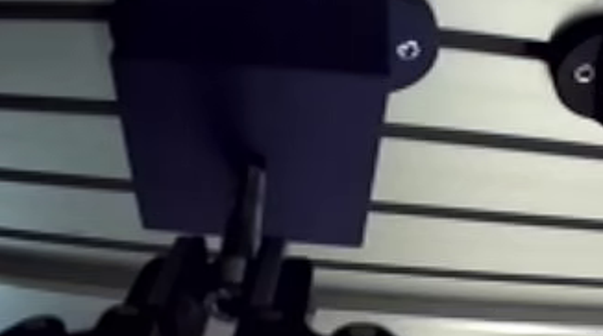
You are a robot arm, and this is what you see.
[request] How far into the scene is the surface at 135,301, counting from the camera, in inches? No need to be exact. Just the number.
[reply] 6
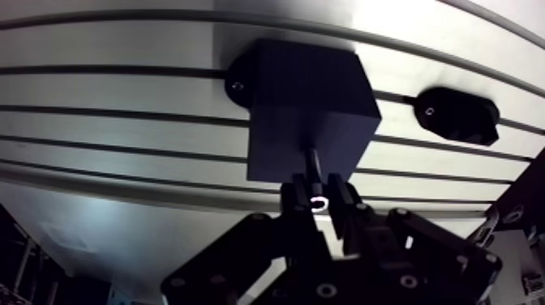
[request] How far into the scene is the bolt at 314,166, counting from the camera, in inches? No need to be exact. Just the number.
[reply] 7
